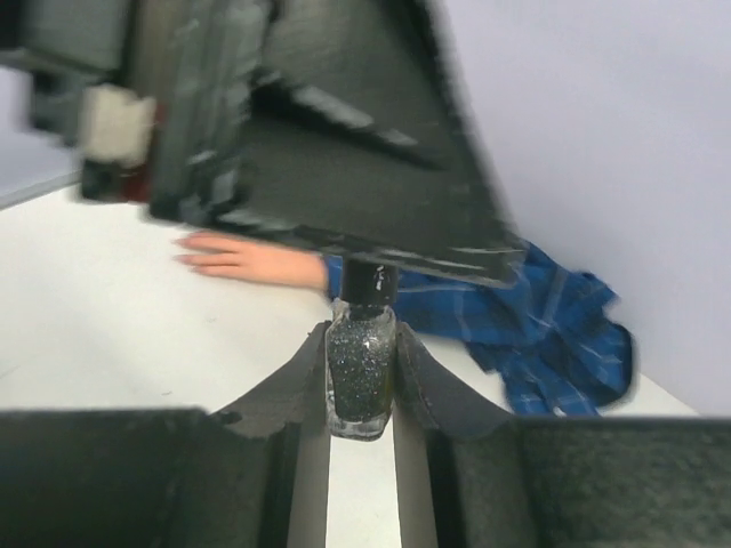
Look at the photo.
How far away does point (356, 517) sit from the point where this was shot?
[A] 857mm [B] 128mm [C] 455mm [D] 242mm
C
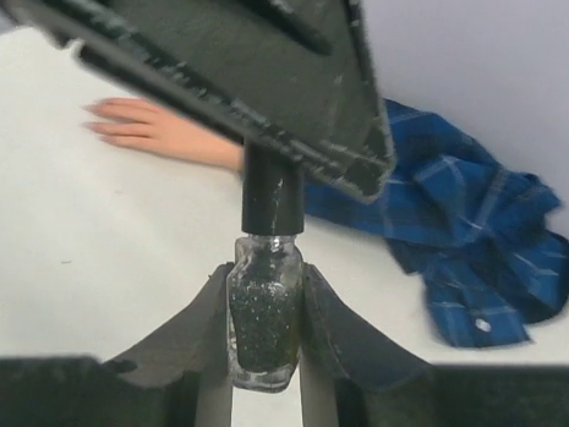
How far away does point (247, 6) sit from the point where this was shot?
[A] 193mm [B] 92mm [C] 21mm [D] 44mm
B
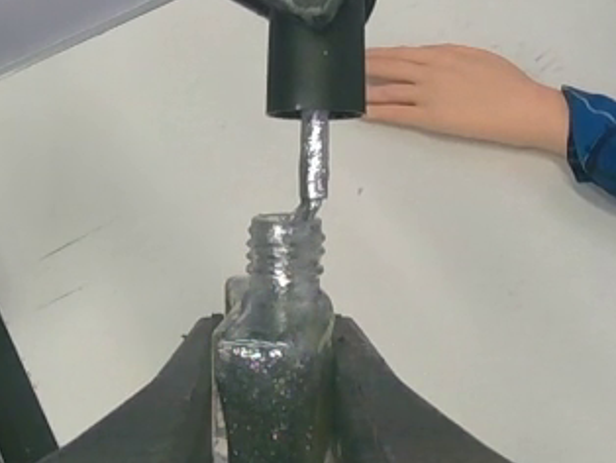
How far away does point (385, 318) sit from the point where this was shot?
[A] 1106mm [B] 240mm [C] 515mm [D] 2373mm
C
